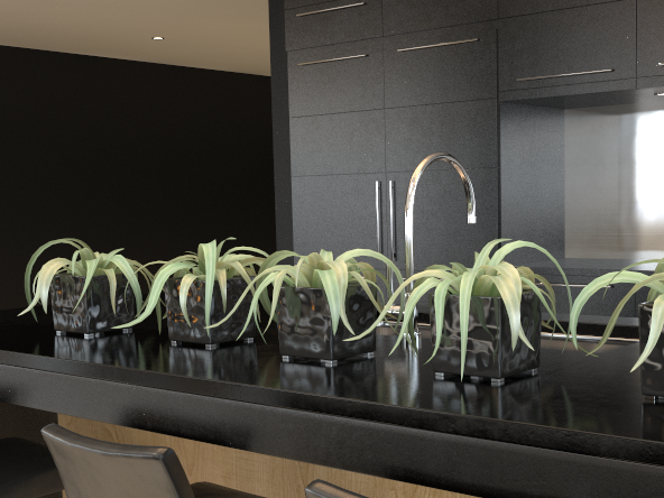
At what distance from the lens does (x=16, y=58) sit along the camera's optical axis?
857 centimetres

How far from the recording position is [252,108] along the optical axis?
10.7 metres

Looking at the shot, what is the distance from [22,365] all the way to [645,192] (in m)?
3.81

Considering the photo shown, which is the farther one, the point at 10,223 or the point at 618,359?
the point at 10,223

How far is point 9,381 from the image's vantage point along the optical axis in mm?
2220

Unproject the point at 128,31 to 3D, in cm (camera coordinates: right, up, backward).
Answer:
(-160, 170, -796)

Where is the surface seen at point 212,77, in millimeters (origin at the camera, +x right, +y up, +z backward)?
(-1209, 1731, -10237)

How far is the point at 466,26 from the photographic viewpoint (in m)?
5.04

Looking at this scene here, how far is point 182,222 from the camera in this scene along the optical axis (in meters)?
9.94

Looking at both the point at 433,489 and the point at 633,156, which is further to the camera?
the point at 633,156

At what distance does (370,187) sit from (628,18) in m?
1.66

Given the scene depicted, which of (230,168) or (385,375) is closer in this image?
(385,375)

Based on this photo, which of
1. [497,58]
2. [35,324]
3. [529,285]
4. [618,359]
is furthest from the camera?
[497,58]

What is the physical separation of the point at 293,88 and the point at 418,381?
4294 mm

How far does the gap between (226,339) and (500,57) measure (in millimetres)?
3108

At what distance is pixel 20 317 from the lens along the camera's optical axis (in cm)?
288

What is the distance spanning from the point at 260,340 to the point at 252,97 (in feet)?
28.3

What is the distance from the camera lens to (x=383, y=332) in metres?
2.84

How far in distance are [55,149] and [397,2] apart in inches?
178

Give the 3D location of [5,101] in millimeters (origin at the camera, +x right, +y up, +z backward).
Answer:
(-2734, 1228, -8486)

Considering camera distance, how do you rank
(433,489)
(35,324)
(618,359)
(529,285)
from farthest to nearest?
(35,324) → (433,489) → (618,359) → (529,285)

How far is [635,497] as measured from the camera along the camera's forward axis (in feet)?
4.13

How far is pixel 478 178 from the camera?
502 cm
